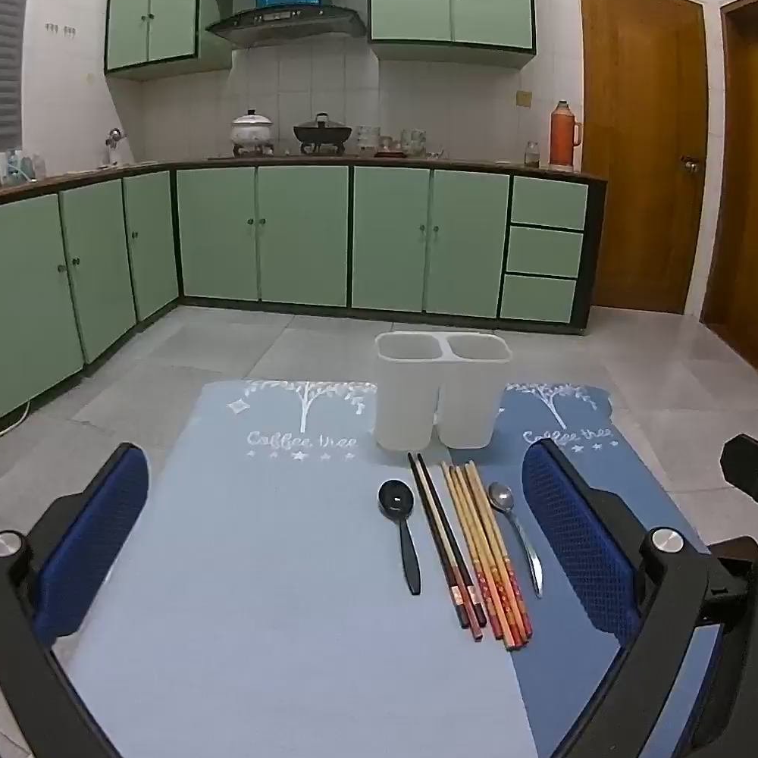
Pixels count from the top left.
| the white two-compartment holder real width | 141 millimeters |
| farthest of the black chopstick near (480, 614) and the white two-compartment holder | The white two-compartment holder |
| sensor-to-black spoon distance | 436 millimeters |
